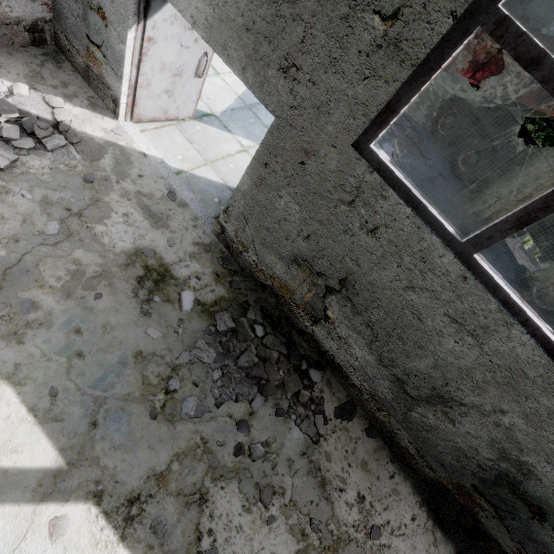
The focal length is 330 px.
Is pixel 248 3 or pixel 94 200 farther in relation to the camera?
pixel 94 200

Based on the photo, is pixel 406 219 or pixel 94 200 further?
pixel 94 200

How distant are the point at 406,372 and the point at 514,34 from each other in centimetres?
329

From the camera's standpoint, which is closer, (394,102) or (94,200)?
(394,102)

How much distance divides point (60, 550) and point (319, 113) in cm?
449

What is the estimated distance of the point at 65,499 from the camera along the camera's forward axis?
305 centimetres

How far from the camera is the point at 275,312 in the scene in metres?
4.97

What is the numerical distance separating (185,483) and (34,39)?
6.79m

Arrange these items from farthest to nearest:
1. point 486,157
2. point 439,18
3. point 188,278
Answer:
point 486,157, point 188,278, point 439,18

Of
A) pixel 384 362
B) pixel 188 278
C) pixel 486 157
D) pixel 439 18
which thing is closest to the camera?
pixel 439 18

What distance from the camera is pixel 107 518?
3132mm

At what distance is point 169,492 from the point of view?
344 cm

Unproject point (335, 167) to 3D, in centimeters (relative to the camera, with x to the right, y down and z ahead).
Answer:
(57, -109, 321)

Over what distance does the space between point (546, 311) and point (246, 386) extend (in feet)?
25.9

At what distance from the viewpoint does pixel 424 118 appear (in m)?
11.3

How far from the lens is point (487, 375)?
3.36 meters

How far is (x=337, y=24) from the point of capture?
8.39ft

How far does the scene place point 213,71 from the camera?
7.10 metres

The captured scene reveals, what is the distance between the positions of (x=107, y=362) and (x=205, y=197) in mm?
2987

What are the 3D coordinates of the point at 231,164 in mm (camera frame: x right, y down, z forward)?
(-875, -2138, 6062)

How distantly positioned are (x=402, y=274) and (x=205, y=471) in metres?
2.96

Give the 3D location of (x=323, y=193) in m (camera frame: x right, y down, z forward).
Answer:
(0.49, -0.90, 3.45)

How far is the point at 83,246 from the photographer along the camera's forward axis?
4061mm
